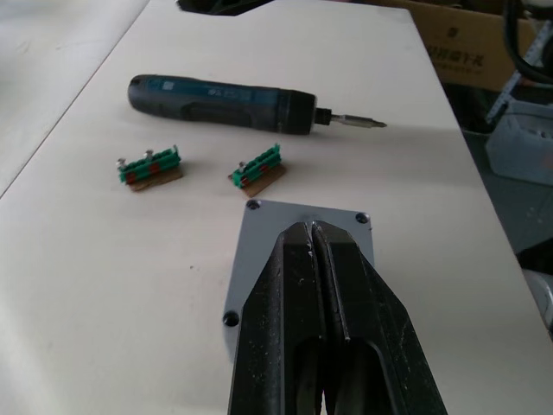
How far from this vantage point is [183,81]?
0.995ft

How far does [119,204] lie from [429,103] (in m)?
0.33

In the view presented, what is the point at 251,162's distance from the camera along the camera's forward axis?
272 mm

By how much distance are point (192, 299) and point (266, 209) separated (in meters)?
0.08

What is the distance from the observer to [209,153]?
0.30 meters

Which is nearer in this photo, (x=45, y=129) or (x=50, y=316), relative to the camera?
(x=50, y=316)

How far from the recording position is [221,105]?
11.80 inches

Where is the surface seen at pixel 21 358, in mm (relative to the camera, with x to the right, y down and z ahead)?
(-144, 85, 187)

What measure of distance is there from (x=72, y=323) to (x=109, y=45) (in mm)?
341

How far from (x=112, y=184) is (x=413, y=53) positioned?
0.40 metres

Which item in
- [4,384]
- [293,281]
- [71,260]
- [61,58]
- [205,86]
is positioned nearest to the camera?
[293,281]

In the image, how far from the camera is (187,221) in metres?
0.25

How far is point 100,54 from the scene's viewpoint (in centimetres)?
38.9

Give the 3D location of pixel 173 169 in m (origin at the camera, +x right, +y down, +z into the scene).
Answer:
(-0.086, -0.030, 0.281)

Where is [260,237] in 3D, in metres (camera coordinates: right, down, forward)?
(-0.009, 0.016, 0.181)

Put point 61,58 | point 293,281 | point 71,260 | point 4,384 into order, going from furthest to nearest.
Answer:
point 61,58
point 71,260
point 4,384
point 293,281

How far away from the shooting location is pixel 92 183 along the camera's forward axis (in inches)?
10.61

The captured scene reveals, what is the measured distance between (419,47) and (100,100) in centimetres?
40.6

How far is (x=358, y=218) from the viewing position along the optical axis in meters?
0.20

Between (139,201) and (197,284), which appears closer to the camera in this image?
(197,284)

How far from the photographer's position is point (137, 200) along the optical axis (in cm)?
26.3

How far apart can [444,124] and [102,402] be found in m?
0.37
